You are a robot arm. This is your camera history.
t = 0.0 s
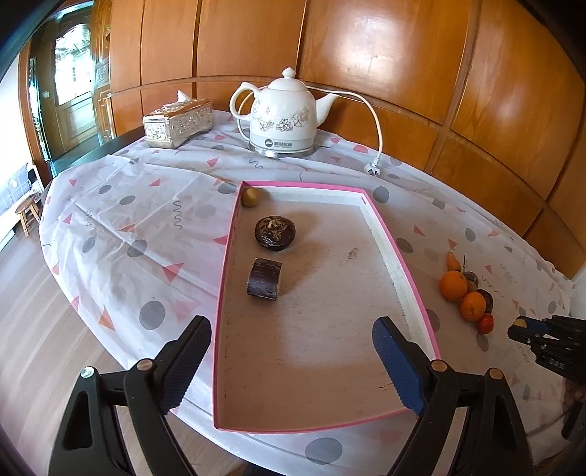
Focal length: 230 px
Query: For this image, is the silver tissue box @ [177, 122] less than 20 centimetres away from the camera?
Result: no
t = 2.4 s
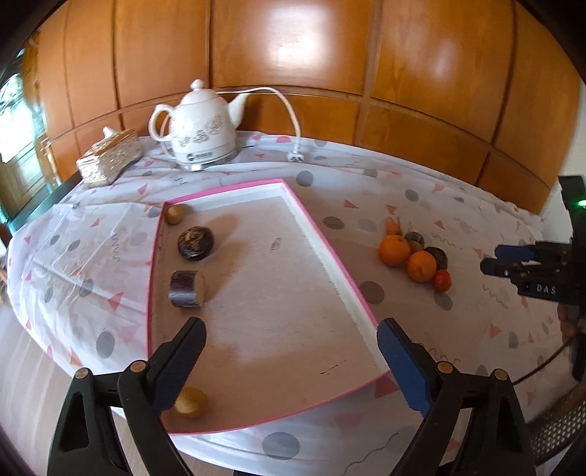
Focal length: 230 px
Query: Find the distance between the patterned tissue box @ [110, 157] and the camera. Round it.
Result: 39 centimetres
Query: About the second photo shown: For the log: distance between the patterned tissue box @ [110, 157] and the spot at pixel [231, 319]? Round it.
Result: 53 centimetres
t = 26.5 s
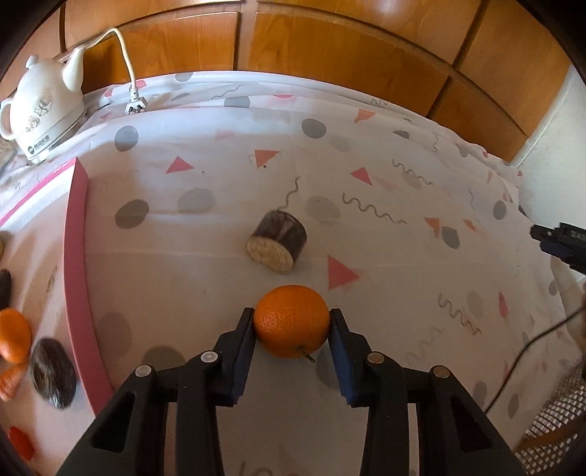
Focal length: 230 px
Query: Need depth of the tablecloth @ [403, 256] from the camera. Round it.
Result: 18 centimetres
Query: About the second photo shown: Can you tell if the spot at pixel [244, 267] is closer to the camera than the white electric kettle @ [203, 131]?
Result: yes
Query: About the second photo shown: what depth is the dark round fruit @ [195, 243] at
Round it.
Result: 24 centimetres
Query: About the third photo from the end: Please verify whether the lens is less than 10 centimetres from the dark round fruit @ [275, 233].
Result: no
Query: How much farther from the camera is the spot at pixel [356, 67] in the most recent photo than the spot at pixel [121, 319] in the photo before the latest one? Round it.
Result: 9 centimetres
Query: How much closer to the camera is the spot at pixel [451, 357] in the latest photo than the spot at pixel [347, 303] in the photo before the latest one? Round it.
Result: 8 centimetres
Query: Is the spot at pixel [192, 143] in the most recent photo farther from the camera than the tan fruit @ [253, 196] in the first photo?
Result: no
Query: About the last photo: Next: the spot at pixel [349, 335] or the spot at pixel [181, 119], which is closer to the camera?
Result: the spot at pixel [349, 335]
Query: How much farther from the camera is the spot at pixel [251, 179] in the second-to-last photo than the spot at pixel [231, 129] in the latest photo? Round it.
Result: 15 centimetres
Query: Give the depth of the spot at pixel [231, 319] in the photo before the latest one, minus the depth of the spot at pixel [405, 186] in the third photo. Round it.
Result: -3 centimetres
